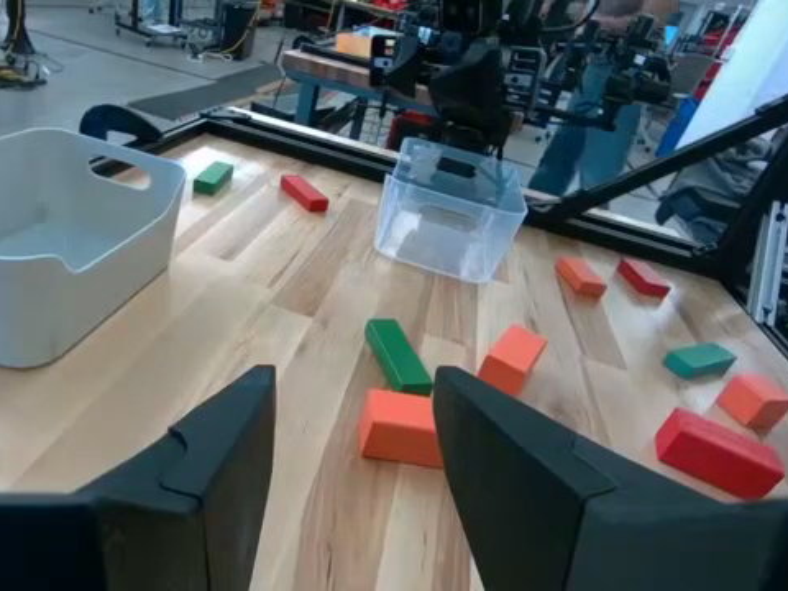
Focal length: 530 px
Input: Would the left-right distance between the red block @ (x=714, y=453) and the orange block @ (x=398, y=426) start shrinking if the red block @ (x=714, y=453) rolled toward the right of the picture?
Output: no
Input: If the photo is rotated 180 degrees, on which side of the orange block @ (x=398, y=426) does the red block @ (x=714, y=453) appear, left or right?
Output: left
